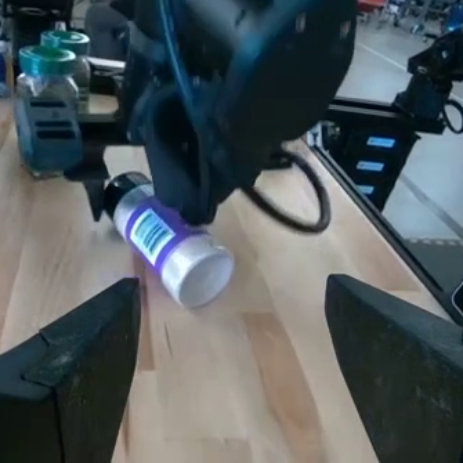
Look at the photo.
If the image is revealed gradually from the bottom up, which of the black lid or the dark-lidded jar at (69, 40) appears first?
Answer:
the black lid
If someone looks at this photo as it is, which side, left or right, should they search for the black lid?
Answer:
left
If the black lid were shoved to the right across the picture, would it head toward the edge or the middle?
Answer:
the middle
